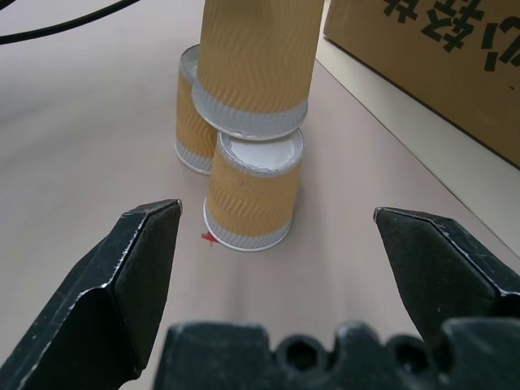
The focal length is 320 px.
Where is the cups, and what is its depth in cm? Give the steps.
Pixel: (249, 195)
Opposite edges: (210, 178), (296, 195)
Size in the image = sqrt((296 - 210)^2 + (195 - 178)^2) = 88 px
Physical size: about 5.7 cm
Distance = focal length * physical size / size in the image = 320 * 5.7 / 88 = 20.7 cm
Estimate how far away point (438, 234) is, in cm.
7.3
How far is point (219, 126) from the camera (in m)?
0.180
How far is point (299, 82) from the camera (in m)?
0.167
